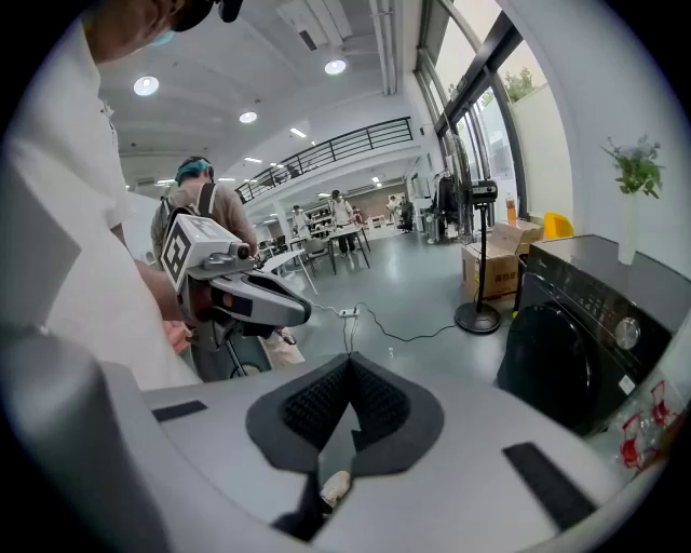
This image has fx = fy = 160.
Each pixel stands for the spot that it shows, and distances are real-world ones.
The straight-line distance between the point at (319, 271) and the point at (441, 188) is 320 centimeters.
Between the point at (477, 385) and the point at (380, 198), the one that comes first in depth is the point at (477, 385).
Taking depth into account, the point at (477, 385) and the point at (418, 239) are 393 centimeters apart.
